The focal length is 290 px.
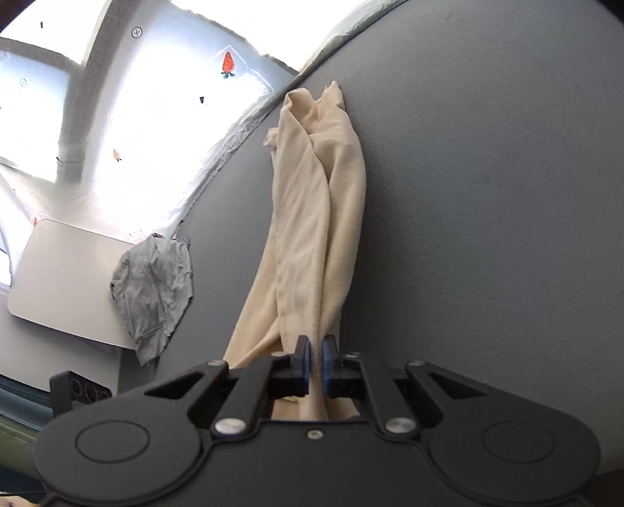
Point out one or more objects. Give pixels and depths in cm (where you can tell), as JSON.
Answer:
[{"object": "white board", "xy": [66, 284]}, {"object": "grey garment", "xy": [154, 296], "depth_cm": 75.5}]

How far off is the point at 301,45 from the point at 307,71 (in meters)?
0.067

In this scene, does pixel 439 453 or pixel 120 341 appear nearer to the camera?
pixel 439 453

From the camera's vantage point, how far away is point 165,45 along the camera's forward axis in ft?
1.410

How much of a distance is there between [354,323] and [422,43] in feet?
1.292

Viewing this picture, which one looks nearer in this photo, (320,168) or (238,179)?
(320,168)

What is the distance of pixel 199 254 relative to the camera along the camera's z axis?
66.7cm

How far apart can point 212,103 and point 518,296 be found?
2.462 feet

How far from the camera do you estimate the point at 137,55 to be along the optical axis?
42.9 cm

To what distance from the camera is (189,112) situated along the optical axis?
62.4 centimetres

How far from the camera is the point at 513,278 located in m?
0.165

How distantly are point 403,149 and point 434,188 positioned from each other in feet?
0.225

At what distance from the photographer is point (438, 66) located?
26.9 centimetres

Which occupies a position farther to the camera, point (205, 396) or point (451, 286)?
point (451, 286)

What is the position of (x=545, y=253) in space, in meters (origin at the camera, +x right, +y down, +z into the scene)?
(0.151, -0.011, 0.150)

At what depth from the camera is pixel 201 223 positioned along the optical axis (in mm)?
744

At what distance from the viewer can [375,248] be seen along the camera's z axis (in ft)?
0.879

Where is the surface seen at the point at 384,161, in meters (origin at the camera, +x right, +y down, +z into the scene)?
(0.072, -0.118, 0.293)
